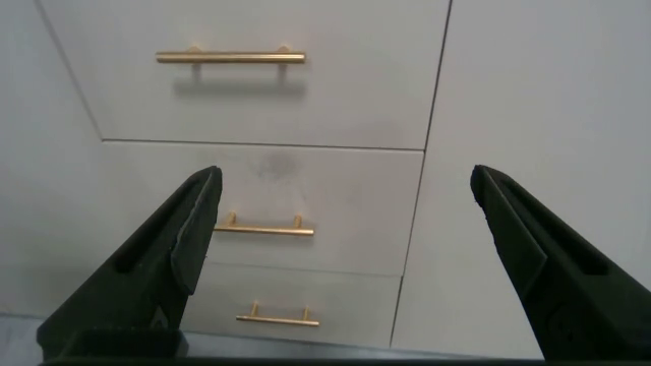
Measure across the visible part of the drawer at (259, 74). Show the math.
Actual span ≈ 40.6 cm
Opposite edges: (74, 74), (435, 74)
Apparent span = 435 - 74 = 361 px
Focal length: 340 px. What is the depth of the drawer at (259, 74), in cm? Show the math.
Distance from the camera = focal length · actual span / apparent span = 340 · 40.6 / 361 = 38.2 cm
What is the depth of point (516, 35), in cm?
33.5
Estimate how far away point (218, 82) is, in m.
0.38
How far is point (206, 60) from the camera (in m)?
0.35
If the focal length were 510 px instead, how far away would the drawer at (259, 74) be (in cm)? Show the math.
Distance from the camera = focal length · actual span / apparent span = 510 · 40.6 / 361 = 57.4 cm
